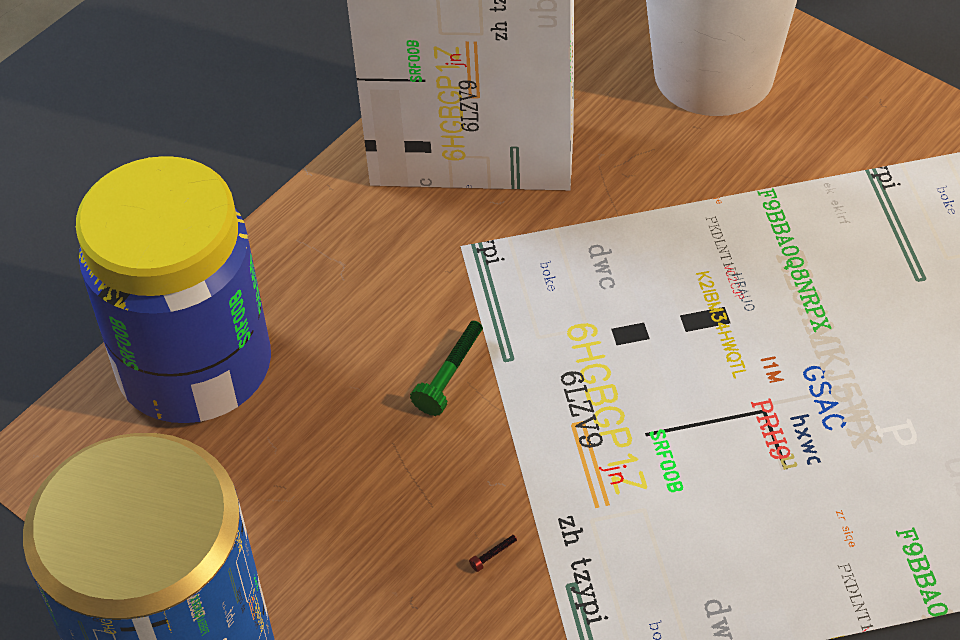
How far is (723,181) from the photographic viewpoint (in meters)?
0.811

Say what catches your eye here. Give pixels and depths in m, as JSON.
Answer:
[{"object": "bolt", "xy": [433, 392], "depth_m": 0.732}]

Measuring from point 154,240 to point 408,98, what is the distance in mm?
143

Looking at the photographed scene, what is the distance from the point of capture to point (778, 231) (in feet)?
2.600

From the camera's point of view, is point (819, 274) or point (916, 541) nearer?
point (916, 541)

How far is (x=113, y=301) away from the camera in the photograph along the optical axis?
685mm

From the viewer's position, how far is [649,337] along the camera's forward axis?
29.97 inches

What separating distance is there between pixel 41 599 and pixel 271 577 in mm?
85

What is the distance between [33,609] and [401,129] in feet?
0.801

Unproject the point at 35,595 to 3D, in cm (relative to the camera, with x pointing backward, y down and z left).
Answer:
(-70.1, 10.2, 16.4)

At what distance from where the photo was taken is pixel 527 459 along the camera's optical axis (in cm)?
72.8

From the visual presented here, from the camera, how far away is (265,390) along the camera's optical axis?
29.63 inches

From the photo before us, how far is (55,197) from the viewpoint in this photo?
821 millimetres

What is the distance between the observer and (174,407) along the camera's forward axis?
2.392 feet

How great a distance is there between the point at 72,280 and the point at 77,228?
0.113 m

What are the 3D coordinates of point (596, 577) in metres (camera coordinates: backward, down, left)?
(-0.695, 0.094, -0.043)

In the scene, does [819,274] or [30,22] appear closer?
[819,274]

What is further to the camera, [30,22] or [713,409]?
[30,22]
